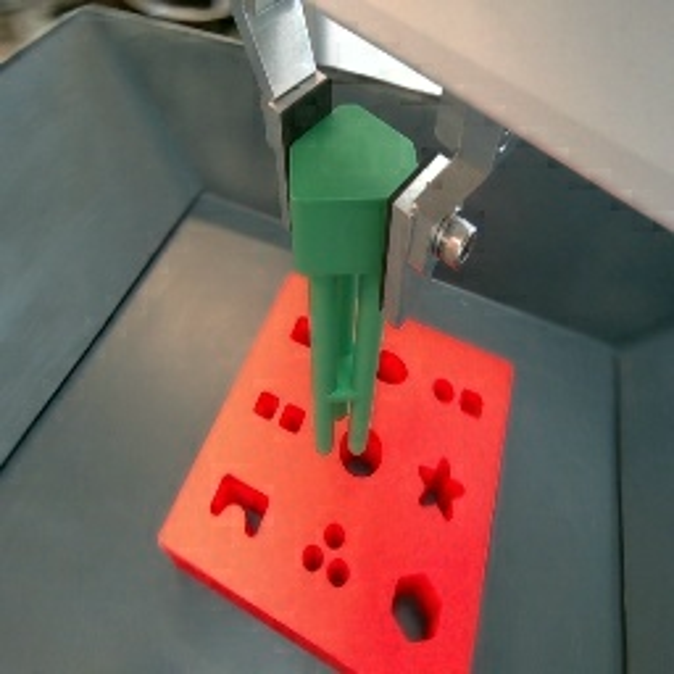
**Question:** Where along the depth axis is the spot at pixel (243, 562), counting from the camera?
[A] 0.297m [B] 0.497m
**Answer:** [A]

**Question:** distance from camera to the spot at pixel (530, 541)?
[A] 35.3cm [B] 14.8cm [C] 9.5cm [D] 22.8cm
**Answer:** [A]

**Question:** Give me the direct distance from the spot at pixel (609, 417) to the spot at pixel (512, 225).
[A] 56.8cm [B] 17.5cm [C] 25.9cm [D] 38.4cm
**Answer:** [B]

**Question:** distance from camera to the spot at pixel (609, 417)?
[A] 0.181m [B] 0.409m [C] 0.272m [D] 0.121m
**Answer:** [B]

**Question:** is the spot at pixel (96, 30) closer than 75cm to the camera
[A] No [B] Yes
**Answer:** [B]

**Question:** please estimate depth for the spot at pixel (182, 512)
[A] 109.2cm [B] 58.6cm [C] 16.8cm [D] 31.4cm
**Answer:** [D]

